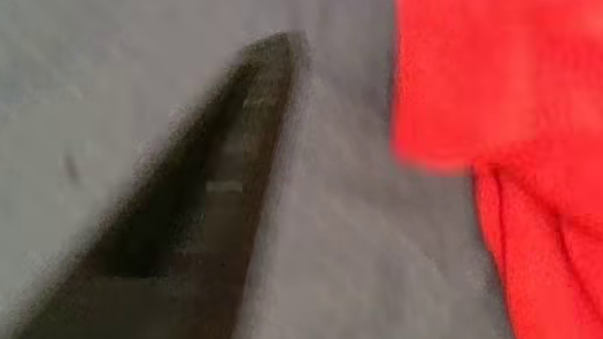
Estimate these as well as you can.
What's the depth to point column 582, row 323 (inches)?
From where the picture was taken, point column 582, row 323 is about 9.0 inches away.
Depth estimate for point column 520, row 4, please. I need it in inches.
From the viewpoint of this photo, point column 520, row 4 is 8.4 inches away.
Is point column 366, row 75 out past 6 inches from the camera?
Yes
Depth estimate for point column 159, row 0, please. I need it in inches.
Seen from the camera, point column 159, row 0 lies at a depth of 8.7 inches.
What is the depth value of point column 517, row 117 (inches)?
Looking through the camera, point column 517, row 117 is about 8.6 inches away.
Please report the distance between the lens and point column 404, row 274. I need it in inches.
Point column 404, row 274 lies at roughly 9.2 inches from the camera.
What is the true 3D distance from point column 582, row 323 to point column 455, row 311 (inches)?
Between point column 582, row 323 and point column 455, row 311, the distance is 1.6 inches.
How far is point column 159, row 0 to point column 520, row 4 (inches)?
Measured point to point, point column 159, row 0 and point column 520, row 4 are 4.1 inches apart.
